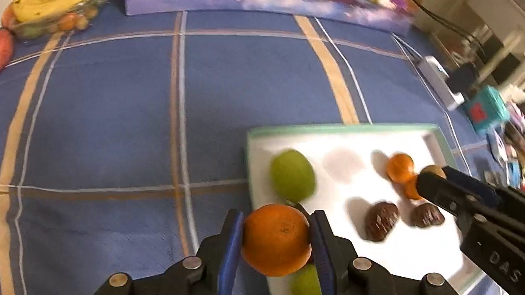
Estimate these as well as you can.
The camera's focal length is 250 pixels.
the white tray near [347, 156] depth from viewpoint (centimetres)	28
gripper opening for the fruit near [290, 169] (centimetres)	4
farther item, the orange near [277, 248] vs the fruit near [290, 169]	fruit
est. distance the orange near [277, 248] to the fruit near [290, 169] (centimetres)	11
